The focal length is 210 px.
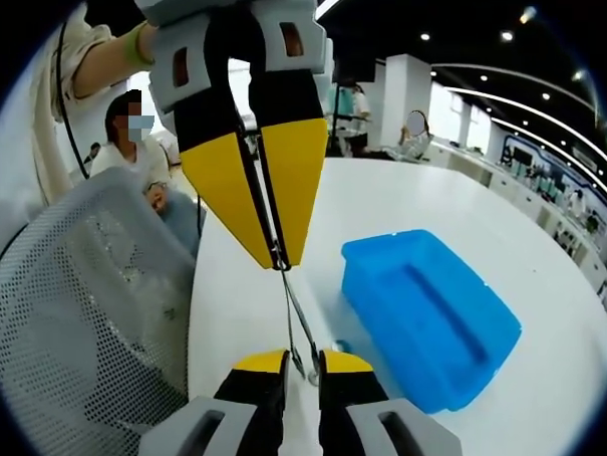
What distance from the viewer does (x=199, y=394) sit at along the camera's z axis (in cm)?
10.8

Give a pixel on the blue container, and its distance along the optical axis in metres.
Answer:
(429, 311), 0.181 metres

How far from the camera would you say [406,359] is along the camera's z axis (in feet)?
0.382

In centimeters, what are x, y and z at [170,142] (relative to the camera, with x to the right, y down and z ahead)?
(-260.2, -176.2, 334.5)

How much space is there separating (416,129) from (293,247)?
235.0 cm

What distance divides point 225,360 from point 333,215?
0.275 meters

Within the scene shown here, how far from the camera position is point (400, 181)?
57.1cm

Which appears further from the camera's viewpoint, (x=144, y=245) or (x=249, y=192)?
(x=144, y=245)

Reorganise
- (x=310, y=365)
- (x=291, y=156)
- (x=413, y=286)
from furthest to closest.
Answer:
1. (x=413, y=286)
2. (x=310, y=365)
3. (x=291, y=156)

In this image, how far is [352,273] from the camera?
0.185 metres

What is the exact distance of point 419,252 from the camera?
22.6 centimetres

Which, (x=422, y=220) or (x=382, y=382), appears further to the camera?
(x=422, y=220)

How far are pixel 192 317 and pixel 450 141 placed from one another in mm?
6176

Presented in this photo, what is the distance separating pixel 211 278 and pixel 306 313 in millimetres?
114

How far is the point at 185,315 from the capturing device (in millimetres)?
188

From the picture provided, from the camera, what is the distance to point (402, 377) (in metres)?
0.119

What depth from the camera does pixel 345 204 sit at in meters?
0.396

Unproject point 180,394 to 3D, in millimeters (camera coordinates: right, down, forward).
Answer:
(-109, 141, 118)
